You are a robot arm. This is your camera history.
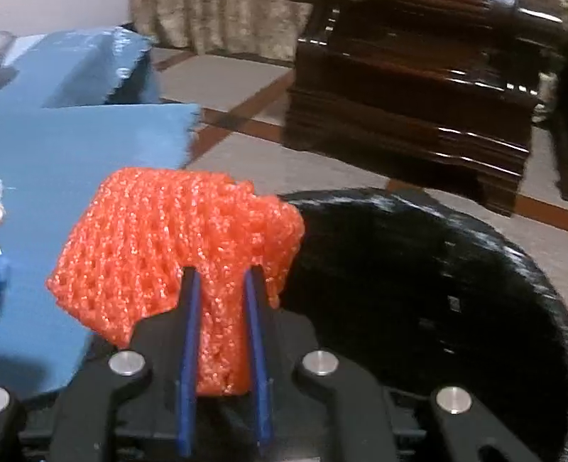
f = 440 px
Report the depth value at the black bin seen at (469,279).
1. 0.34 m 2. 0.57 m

1.

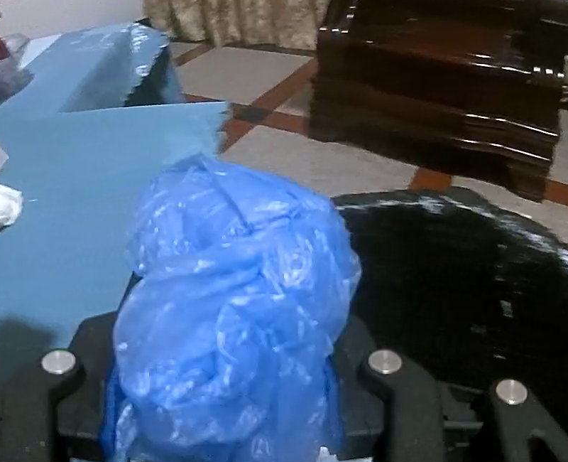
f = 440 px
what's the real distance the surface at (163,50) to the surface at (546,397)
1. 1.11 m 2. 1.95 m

1.

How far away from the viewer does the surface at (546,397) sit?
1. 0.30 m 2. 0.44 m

1.

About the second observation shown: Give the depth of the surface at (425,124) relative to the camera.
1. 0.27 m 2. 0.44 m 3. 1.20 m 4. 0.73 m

3.

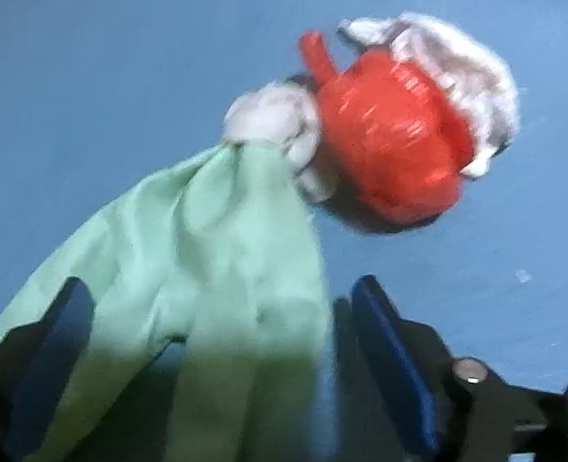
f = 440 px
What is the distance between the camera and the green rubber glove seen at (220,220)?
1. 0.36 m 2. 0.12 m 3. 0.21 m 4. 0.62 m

2.

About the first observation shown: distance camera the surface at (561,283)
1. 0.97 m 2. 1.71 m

1.

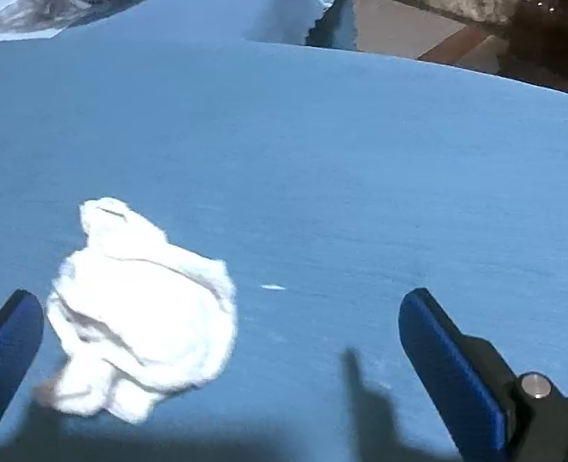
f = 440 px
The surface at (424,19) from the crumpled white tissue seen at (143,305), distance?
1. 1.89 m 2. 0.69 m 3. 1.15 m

1.

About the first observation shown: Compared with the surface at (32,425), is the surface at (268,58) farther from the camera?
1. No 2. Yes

2.

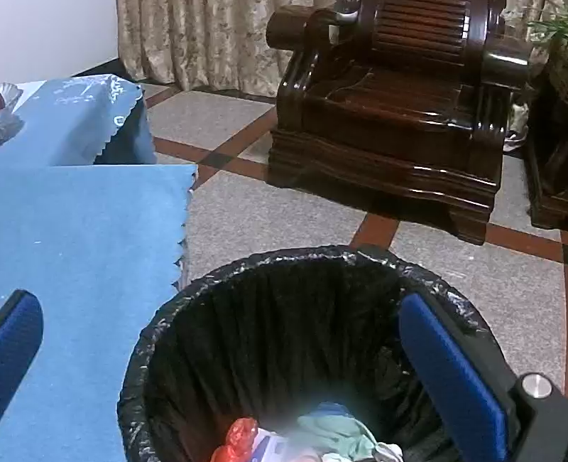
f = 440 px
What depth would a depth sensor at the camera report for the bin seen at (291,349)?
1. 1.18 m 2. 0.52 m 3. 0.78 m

2.

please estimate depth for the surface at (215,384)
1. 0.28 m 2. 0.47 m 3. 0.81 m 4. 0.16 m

2.

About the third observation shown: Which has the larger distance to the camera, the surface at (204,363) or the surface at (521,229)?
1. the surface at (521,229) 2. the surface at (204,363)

1.

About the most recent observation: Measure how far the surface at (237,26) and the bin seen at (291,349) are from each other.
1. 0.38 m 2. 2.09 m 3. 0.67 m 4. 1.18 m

2.

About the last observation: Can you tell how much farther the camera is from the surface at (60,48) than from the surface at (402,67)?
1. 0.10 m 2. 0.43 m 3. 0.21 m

2.

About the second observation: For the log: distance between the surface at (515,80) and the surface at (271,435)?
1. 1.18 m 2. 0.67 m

1.

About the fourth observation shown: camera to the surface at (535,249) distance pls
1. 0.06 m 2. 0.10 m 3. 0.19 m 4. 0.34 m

3.

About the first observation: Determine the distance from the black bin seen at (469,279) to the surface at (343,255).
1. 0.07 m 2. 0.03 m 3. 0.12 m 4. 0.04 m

3.

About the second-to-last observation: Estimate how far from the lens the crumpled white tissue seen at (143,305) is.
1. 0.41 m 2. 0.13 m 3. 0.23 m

2.

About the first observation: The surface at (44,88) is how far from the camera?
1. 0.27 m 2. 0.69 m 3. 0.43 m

2.

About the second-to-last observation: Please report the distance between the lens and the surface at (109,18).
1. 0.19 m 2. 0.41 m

2.

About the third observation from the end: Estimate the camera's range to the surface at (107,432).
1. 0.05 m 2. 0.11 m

2.

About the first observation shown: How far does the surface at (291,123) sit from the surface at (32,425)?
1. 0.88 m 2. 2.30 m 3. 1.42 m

3.

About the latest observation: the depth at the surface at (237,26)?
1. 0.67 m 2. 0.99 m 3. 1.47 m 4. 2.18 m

4.

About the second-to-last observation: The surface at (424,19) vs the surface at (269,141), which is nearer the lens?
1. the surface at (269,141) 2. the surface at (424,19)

1.

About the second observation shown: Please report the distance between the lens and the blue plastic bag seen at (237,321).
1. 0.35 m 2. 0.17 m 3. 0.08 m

3.

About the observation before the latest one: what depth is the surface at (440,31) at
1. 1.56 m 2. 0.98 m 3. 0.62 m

1.

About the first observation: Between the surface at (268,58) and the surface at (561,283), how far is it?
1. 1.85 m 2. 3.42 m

1.

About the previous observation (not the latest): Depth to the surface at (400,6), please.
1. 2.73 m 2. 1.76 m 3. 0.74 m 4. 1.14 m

2.

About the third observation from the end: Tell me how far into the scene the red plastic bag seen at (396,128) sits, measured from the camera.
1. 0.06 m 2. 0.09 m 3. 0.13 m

3.

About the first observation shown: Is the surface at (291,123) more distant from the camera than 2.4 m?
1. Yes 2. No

2.

